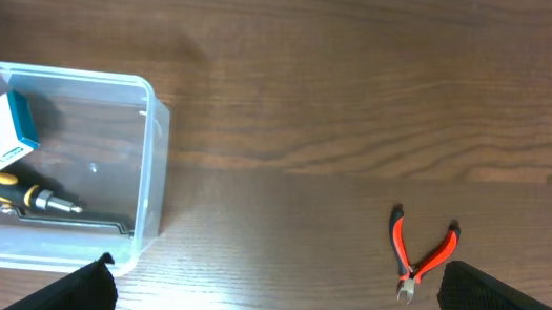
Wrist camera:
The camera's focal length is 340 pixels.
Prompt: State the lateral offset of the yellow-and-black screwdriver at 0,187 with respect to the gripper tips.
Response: Left: 30.8 cm

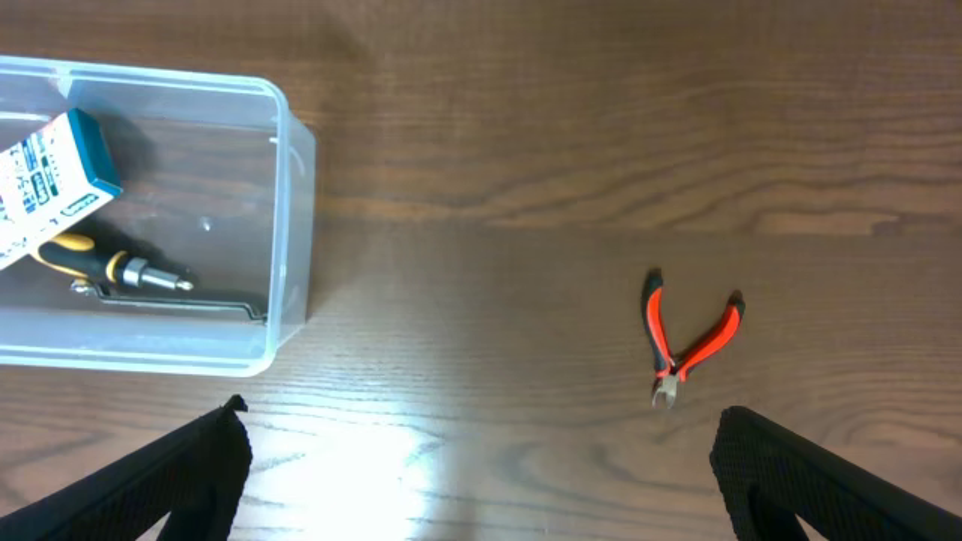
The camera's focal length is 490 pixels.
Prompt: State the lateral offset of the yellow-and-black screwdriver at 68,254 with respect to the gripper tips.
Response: Left: 31.2 cm

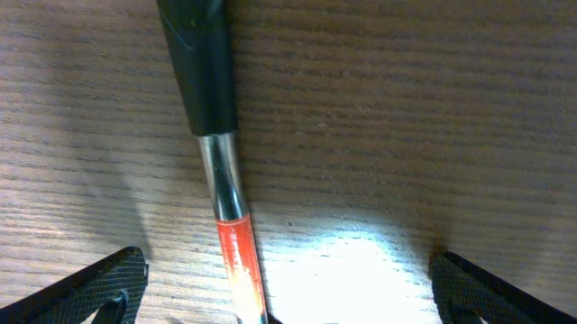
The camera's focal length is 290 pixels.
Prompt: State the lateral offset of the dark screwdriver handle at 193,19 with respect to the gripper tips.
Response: Left: 2.1 cm

